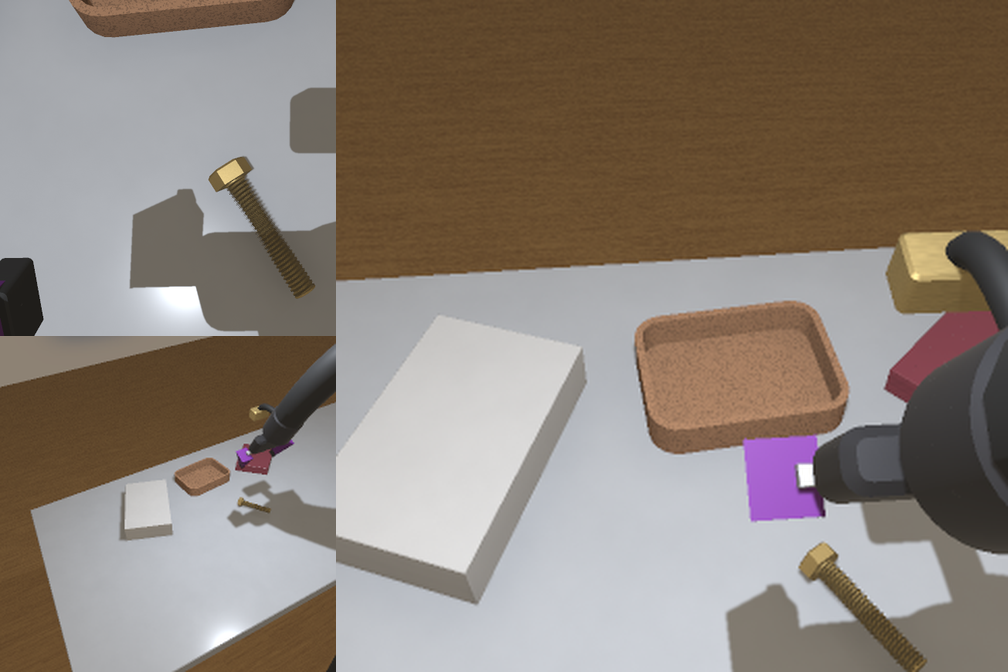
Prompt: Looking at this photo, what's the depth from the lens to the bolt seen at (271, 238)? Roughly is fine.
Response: Close to 0.28 m.

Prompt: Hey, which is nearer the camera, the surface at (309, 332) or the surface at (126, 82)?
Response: The surface at (309, 332), I think.

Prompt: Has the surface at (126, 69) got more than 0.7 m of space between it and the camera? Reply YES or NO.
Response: NO

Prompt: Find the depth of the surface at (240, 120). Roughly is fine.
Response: Estimated at 0.31 m.

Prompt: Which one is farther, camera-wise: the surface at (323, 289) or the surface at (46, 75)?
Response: It would be the surface at (46, 75).

